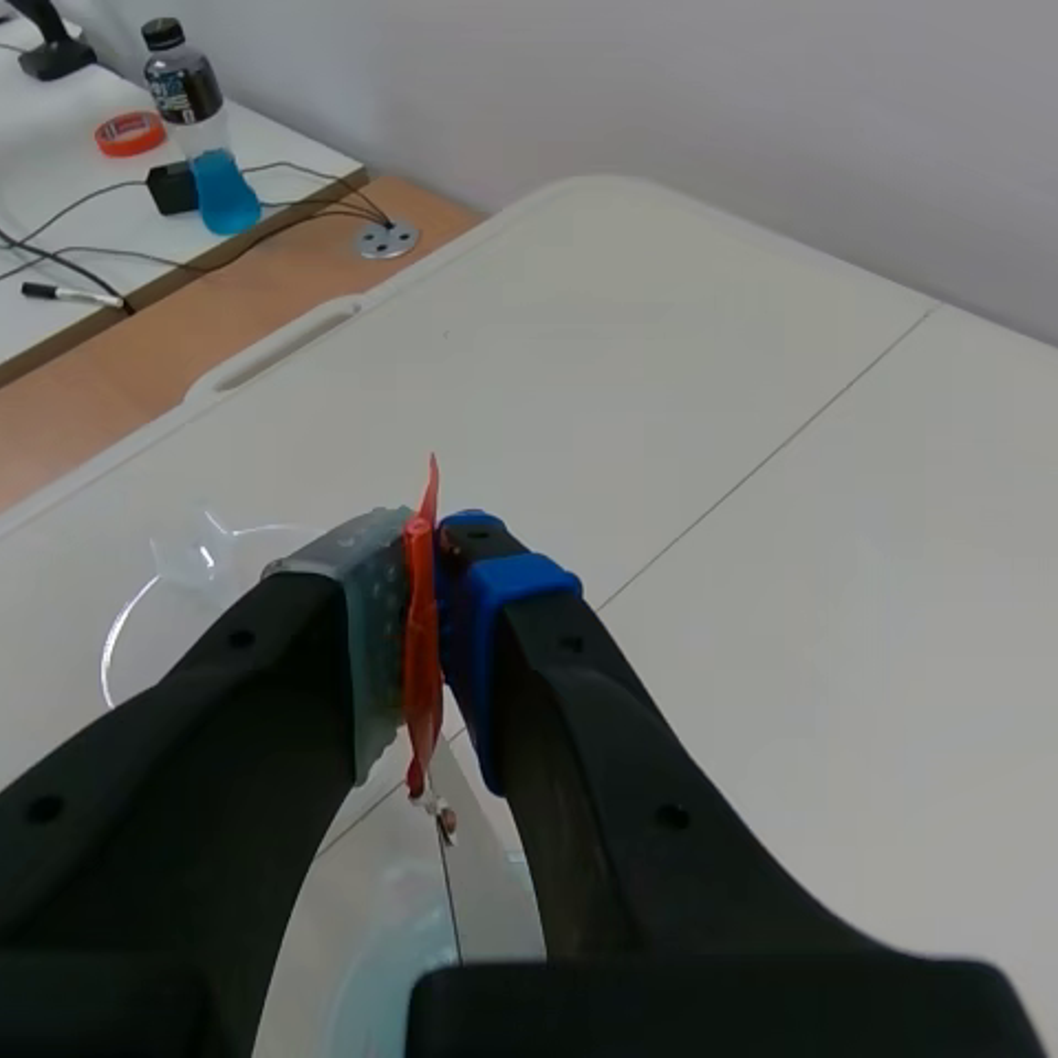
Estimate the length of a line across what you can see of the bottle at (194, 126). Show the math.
Physical size ≈ 6.7 cm
Edge pixels: (170, 136), (225, 114)
Size in pixels = √((225 - 170)² + (136 - 114)²) = 59 px
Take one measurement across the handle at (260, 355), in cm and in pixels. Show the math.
Physical size ≈ 13.0 cm
Edge pixels: (184, 402), (358, 297)
Size in pixels = √((358 - 184)² + (402 - 297)²) = 203 px
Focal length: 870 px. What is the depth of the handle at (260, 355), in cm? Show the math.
Depth = focal length · physical size / size in pixels = 870 · 13.0 / 203 = 55.7 cm
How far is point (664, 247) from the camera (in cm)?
54.5
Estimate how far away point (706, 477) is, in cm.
42.5
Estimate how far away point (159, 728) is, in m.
0.07
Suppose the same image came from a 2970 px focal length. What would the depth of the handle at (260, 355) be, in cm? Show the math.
Depth = focal length · physical size / size in pixels = 2970 · 13.0 / 203 = 190.2 cm
